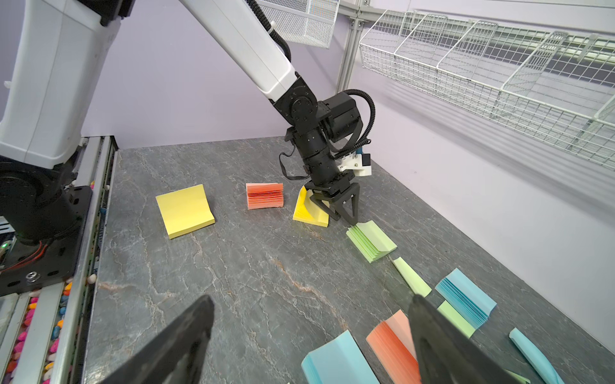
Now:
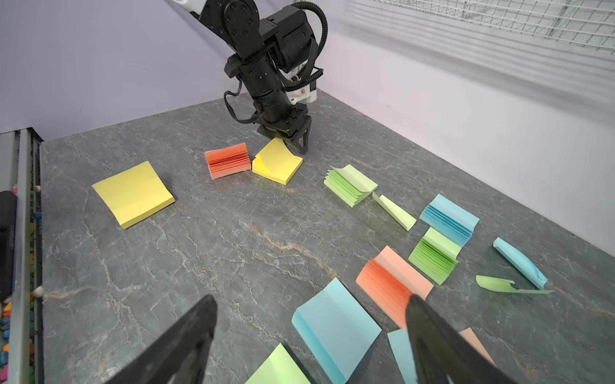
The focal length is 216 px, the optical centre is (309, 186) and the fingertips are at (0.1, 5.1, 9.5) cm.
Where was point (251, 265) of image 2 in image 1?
[271, 298]
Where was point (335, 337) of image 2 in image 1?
out of view
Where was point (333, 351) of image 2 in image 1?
out of view
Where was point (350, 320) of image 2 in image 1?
[357, 377]
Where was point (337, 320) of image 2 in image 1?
[345, 374]
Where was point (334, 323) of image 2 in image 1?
[341, 376]
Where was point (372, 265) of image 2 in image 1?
[384, 326]
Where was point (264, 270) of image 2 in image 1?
[282, 306]
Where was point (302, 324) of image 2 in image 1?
[311, 370]
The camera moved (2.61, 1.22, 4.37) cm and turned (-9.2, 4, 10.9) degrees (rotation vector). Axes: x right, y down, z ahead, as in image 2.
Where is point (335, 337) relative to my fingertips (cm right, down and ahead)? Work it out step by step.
In image 1: out of view, so can't triangulate
Estimated depth ≈ 23.7 cm
Right of the camera ≈ 2.9 cm
Down from the camera ≈ 15.5 cm
Offset = (right, down, depth) - fingertips = (2.9, 15.5, 23.7) - (0.1, 5.1, 9.5) = (2.8, 10.4, 14.2) cm
Between the fingers? no
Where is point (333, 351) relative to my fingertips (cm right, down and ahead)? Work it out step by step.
In image 1: out of view, so can't triangulate
Estimated depth ≈ 22.5 cm
Right of the camera ≈ 2.5 cm
Down from the camera ≈ 16.1 cm
Offset = (right, down, depth) - fingertips = (2.5, 16.1, 22.5) - (0.1, 5.1, 9.5) = (2.4, 11.0, 13.0) cm
Between the fingers? no
